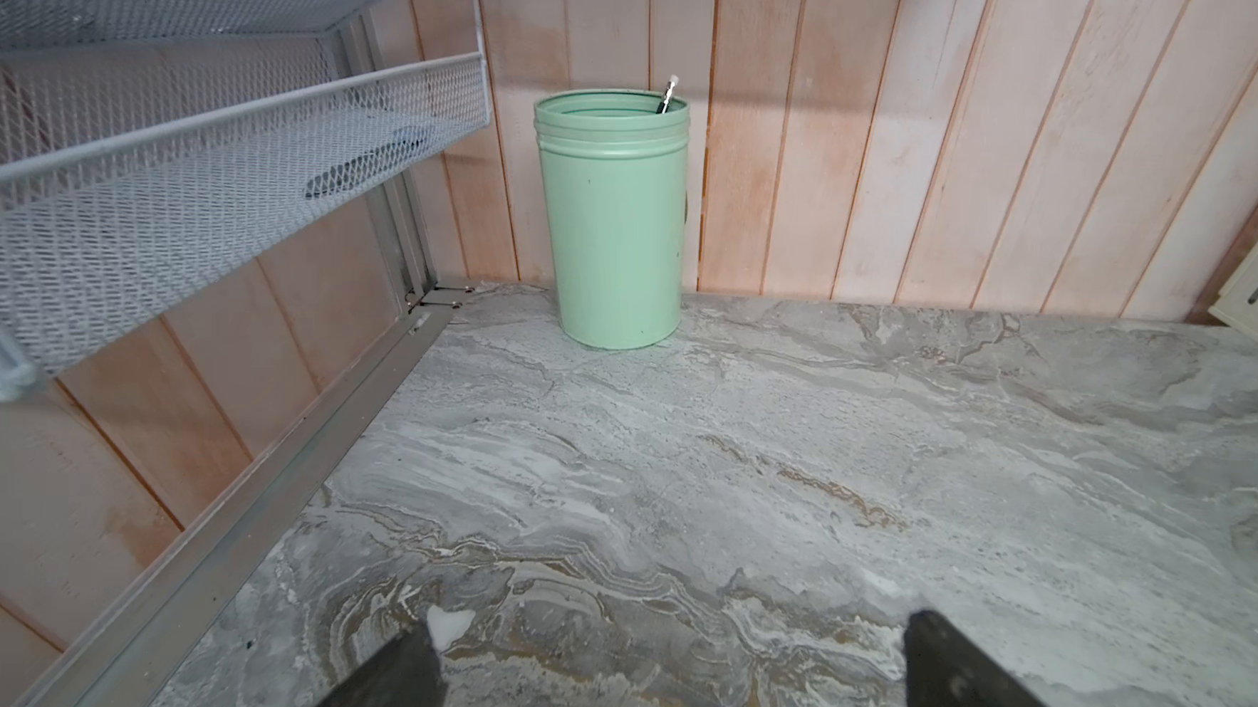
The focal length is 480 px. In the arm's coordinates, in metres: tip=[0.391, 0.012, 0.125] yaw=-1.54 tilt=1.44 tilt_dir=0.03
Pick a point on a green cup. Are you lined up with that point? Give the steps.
Green cup: at (612, 221)
Where the gripper would land if lowered vertically: below the image
Offset right in the image ≈ -0.039 m
Offset up in the image ≈ 0.272 m
Image right, in the arm's axes = (cos(yaw), sin(yaw)) = (cos(-1.54), sin(-1.54)) = (0.031, -1.000)
Image up, in the arm's axes = (-sin(yaw), cos(yaw)) = (1.000, 0.031)
Move = offset right × image right + offset up × image up = -0.039 × (0.031, -1.000) + 0.272 × (1.000, 0.031) = (0.271, 0.047) m
Goal = tip + move = (0.391, 0.012) + (0.271, 0.047) = (0.662, 0.059) m
Length of the move = √(0.271² + 0.047²) = 0.275 m
Lined up (within 0.02 m)? 0.275 ≥ 0.02, so no
